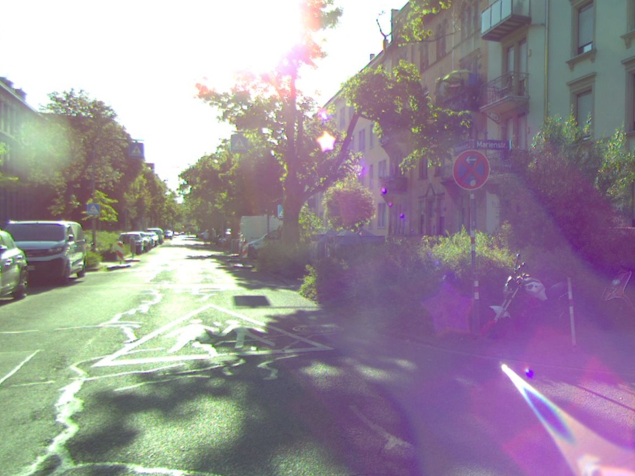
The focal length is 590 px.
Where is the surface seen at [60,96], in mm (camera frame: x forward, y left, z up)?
(37704, 14688, 7945)

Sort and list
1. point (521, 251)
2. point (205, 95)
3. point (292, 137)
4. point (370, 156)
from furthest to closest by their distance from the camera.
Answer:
point (370, 156) → point (292, 137) → point (205, 95) → point (521, 251)

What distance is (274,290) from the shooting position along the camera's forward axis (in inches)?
577

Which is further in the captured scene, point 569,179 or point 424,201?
point 424,201

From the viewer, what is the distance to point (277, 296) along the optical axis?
43.7ft

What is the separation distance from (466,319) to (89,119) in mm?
32835

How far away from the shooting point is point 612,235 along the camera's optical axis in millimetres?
10580

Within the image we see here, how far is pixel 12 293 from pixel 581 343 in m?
11.7

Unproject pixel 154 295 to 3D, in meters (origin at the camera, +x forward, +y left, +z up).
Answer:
(13.37, 3.38, -1.17)

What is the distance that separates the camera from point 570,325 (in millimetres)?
8921

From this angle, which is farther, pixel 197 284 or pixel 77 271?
pixel 77 271

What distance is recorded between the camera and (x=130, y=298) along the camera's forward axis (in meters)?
12.6

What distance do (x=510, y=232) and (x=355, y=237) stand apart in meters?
3.60

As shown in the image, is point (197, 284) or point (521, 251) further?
point (197, 284)

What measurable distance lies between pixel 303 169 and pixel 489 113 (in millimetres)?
9894

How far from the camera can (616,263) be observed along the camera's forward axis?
365 inches

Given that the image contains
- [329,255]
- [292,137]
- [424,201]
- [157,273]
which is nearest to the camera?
[329,255]

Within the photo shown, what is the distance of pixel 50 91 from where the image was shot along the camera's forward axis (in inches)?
1479

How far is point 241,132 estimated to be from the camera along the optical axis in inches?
1154

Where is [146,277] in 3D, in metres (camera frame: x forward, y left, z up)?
(17.95, 4.74, -1.08)

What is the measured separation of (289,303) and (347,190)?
23331 mm

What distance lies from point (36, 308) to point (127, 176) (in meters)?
73.3

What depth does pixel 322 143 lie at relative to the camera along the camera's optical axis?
83.4 feet
